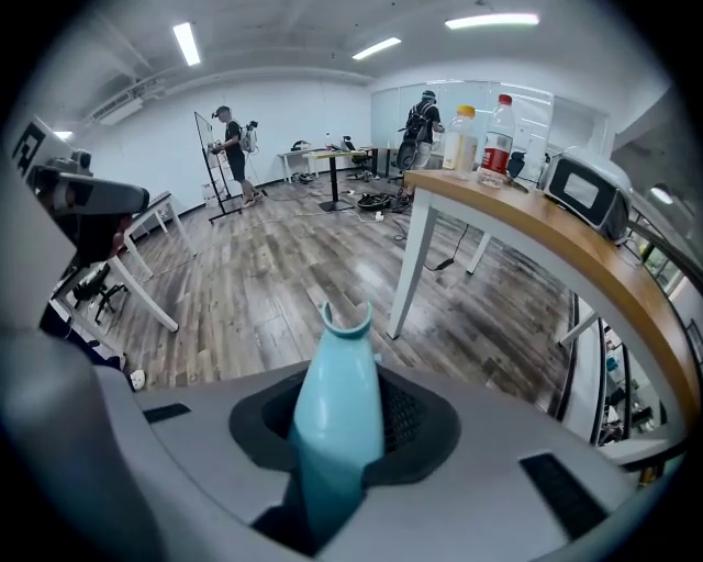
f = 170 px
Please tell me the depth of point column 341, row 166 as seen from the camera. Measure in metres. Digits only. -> 4.43
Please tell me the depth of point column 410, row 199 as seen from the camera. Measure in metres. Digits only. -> 2.44
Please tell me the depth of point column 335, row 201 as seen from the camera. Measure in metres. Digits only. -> 2.25
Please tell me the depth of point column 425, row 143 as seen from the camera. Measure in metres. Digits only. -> 1.82
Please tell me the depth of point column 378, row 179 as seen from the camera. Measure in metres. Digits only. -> 3.63
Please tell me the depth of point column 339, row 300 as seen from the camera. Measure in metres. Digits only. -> 1.04
